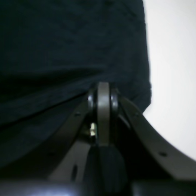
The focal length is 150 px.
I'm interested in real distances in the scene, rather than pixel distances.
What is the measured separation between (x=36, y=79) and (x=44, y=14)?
11.3 centimetres

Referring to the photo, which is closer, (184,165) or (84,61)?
(184,165)

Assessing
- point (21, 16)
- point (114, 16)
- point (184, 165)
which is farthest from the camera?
point (114, 16)

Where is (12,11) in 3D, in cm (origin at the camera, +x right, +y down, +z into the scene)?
(-12.3, -12.4, 22.0)

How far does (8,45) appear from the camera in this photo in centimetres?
20.9

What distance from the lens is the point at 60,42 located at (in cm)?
24.6

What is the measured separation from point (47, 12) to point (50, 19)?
0.037ft

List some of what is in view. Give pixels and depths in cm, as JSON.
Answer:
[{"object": "dark cloth", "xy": [25, 54], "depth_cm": 21.5}]

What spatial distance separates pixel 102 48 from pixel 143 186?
0.27m

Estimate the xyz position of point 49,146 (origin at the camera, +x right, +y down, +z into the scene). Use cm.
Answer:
(-2.0, 2.0, 6.2)

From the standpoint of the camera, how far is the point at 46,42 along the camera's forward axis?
0.23 m

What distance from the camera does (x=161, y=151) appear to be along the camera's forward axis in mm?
56

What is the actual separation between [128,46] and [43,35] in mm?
167

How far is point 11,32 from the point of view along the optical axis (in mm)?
215

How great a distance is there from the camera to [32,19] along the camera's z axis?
0.760ft

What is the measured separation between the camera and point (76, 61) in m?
0.25

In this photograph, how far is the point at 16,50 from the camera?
0.692 feet

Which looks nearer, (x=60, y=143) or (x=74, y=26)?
(x=60, y=143)
